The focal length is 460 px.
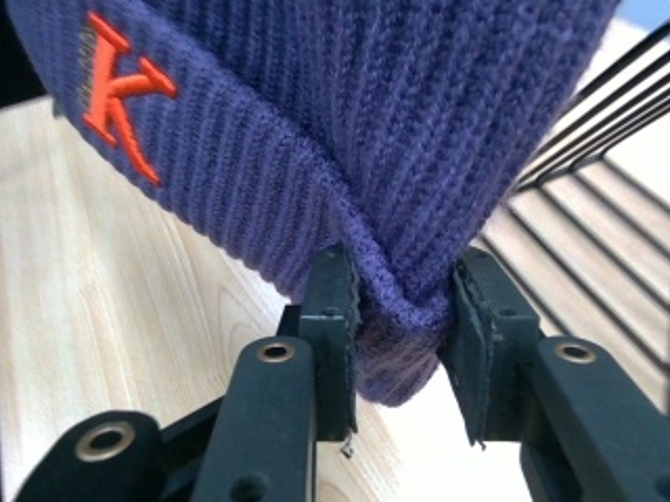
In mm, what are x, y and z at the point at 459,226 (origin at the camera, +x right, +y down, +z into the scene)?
(23, -4, 81)

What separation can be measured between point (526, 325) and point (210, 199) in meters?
0.097

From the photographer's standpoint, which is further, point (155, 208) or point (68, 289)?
point (155, 208)

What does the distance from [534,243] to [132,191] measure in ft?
0.958

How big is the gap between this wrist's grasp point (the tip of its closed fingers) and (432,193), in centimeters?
3.6

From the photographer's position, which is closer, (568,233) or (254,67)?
(254,67)

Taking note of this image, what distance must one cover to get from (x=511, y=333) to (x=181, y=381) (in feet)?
0.729

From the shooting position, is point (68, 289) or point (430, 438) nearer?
point (430, 438)

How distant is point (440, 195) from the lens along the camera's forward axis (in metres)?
0.079

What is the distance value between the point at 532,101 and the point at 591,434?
46mm

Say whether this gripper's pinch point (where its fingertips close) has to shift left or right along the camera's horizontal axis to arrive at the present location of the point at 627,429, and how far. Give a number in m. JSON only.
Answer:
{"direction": "right", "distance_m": 0.019}

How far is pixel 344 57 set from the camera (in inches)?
3.04

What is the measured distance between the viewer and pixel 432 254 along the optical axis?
85 mm

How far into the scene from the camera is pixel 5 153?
15.31 inches

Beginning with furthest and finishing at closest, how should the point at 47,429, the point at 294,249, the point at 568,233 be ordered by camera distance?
the point at 568,233, the point at 47,429, the point at 294,249

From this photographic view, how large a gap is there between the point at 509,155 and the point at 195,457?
0.066m

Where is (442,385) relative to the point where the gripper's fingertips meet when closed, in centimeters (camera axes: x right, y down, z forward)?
(4.2, 6.5, 12.5)

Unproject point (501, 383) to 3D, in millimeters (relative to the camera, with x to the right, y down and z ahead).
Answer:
(27, 21, 71)

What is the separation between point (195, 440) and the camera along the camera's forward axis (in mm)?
66

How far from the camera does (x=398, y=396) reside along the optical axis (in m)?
0.117

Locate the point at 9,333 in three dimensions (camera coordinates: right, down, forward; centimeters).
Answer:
(-19.4, 5.0, 28.2)

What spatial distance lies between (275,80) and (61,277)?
268 millimetres

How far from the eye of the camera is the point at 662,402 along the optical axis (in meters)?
0.219

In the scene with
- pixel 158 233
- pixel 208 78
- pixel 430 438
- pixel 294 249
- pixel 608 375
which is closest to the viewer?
pixel 608 375

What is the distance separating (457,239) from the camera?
8.3 centimetres

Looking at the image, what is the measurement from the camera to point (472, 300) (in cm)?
8.1

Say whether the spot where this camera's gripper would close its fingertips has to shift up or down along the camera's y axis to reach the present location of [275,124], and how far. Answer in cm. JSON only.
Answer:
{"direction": "up", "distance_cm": 3.4}
